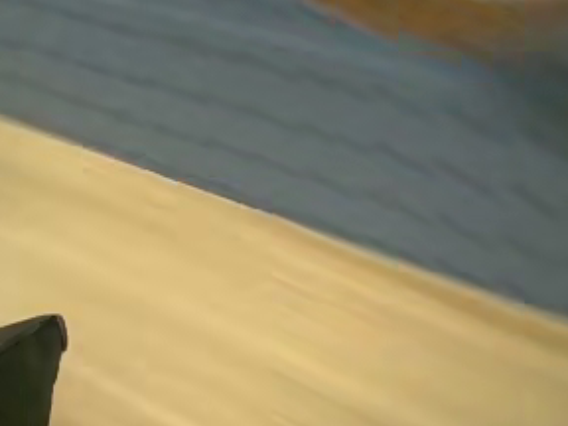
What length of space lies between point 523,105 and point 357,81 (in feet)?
0.23

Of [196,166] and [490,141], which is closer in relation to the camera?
[490,141]

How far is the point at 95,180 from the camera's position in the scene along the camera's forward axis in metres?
0.37

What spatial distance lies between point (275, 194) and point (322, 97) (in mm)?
75

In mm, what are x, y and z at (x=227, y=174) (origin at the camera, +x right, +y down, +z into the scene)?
(-30, -20, 413)

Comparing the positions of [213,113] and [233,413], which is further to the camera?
[213,113]

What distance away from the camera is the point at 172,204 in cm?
35.5

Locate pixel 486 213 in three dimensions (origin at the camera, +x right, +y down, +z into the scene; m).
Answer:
(0.085, 0.001, 0.333)

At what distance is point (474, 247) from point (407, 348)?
0.241ft

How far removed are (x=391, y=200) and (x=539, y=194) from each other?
2.77 inches

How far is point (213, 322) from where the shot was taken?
0.32 meters

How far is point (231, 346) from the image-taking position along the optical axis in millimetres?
308

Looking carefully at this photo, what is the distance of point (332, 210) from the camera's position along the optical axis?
384mm

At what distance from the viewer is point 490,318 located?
0.966 ft

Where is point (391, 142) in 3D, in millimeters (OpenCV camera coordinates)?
(46, -29, 337)

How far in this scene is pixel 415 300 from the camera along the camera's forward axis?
306mm

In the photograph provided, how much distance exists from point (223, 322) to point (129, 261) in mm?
55

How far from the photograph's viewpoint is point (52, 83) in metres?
0.45

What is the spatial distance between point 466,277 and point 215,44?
0.512ft

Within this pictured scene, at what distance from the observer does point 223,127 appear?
1.279 feet
